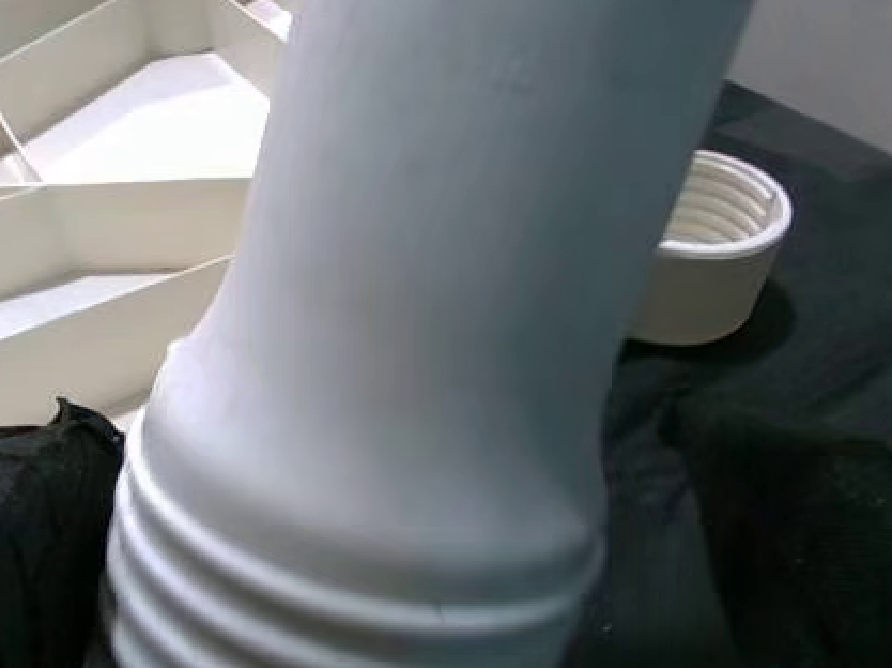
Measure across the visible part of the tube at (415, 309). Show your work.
Physical size ≈ 3.0 cm
Endpoints: (237, 257), (610, 367)
Size in pixels = √((610 - 237)² + (367 - 257)²) = 389 px
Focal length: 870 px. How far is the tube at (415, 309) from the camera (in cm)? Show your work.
Depth = focal length × physical size / size in pixels = 870 × 3.0 / 389 = 6.7 cm
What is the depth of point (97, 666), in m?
0.076
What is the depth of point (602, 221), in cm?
6.3
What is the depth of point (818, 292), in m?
0.276
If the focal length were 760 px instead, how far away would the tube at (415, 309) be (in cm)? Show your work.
Depth = focal length × physical size / size in pixels = 760 × 3.0 / 389 = 5.9 cm
